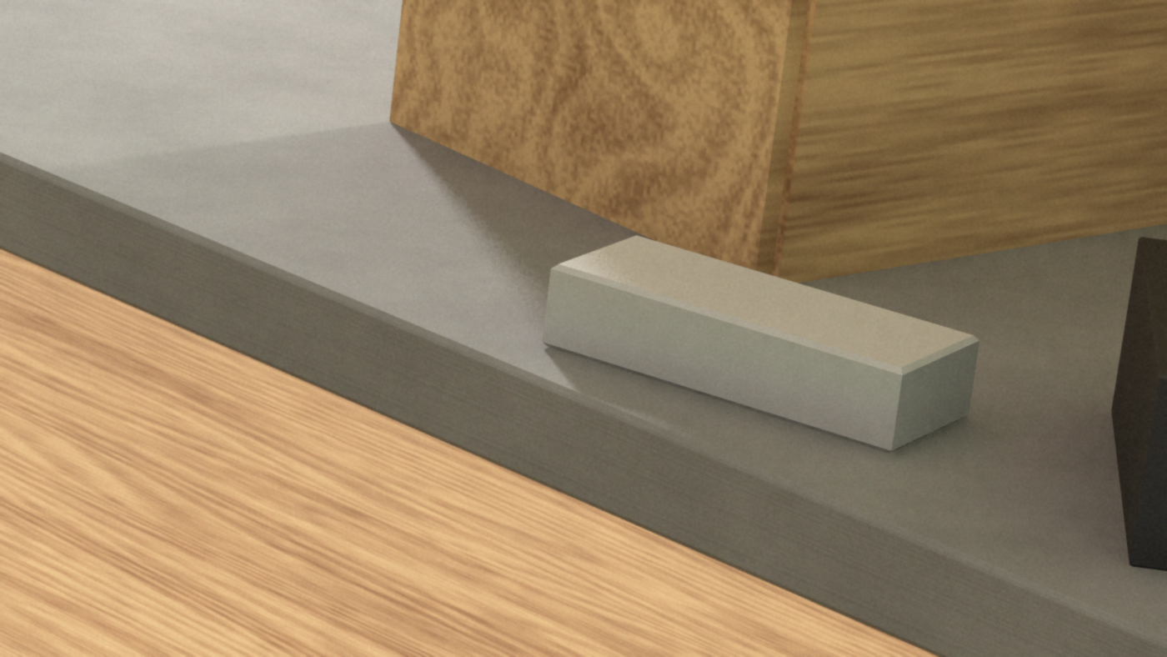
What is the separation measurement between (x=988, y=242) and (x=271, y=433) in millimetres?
2188

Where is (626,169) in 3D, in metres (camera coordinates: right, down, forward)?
(0.013, -0.048, 1.506)

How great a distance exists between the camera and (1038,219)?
153.9 centimetres

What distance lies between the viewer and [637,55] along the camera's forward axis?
1.50 meters

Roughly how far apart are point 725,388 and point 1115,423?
0.356 feet

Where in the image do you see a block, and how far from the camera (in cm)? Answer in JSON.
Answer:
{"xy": [761, 343], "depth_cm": 135.5}

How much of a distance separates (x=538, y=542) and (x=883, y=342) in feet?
7.18

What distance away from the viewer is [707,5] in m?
1.47

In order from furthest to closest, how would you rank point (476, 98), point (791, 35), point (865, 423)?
point (476, 98), point (791, 35), point (865, 423)

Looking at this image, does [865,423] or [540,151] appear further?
[540,151]

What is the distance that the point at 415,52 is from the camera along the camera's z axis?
1.57 metres

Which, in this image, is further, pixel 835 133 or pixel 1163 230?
pixel 1163 230

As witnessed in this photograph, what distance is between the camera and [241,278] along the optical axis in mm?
1442

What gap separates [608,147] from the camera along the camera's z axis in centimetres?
151.1

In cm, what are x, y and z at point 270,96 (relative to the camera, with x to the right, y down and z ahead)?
(-10.0, -7.4, 160.1)

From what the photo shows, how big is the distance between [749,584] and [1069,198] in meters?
1.97

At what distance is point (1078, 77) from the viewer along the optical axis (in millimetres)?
1531

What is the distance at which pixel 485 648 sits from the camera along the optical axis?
3.33 m
